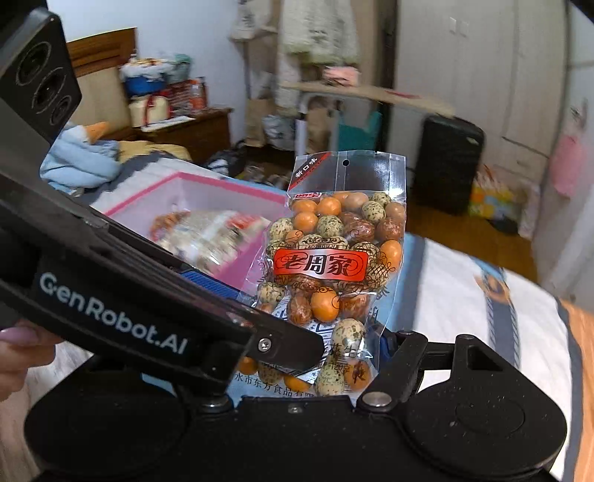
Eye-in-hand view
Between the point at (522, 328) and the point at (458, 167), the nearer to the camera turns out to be the point at (522, 328).
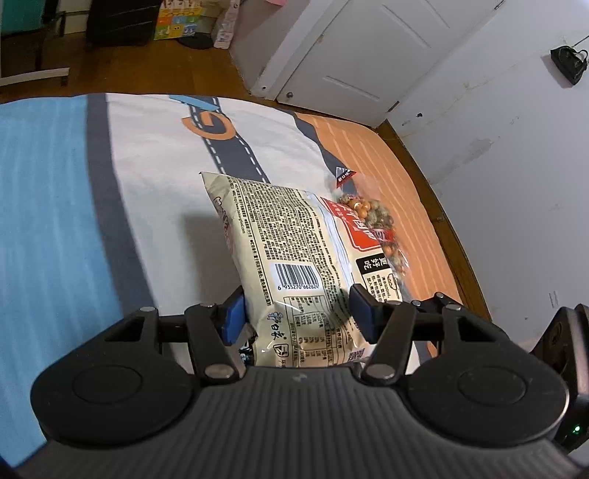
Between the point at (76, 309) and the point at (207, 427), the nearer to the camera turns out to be the point at (207, 427).
